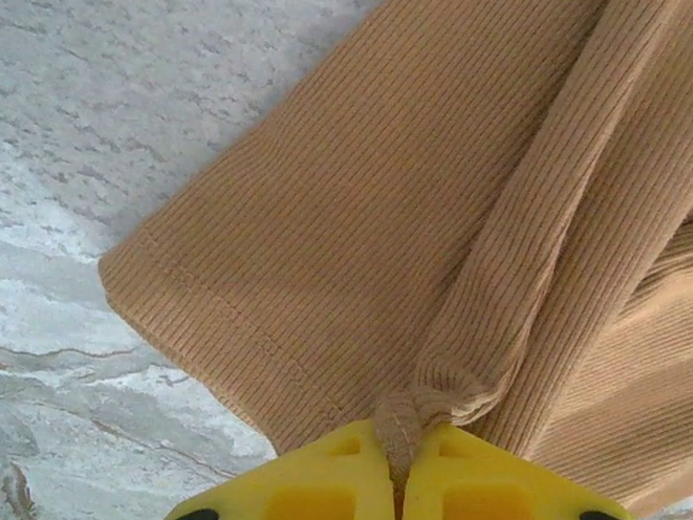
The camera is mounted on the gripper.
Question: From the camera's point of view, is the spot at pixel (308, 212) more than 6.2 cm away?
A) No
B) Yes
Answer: B

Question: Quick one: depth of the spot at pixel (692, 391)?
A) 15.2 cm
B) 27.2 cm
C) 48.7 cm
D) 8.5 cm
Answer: A

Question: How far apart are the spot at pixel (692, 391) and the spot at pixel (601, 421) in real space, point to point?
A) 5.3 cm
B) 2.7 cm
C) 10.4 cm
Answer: B

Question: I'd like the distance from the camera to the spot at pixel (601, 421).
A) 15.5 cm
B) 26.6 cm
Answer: A

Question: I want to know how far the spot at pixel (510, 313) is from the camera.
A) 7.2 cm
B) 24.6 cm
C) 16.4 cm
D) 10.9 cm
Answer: D

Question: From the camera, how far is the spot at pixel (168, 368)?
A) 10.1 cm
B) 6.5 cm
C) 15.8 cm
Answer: C

